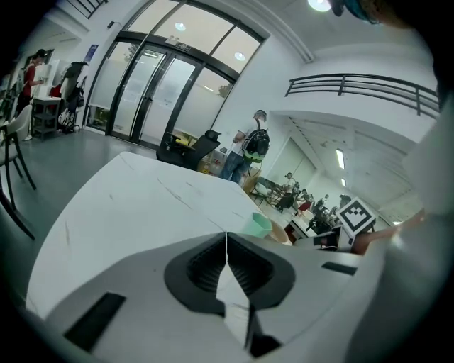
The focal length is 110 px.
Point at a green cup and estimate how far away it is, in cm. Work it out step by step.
Pixel: (257, 226)
Opposite edges: (246, 220), (268, 233)
Apparent span = √((268 - 246)² + (233 - 220)²) = 26 px
Real span ≈ 6.3 cm
Distance from the camera = focal length × real span / apparent span = 110 × 6.3 / 26 = 26.7 cm
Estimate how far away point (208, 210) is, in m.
0.359
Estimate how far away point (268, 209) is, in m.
3.323
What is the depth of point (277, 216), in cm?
312.6
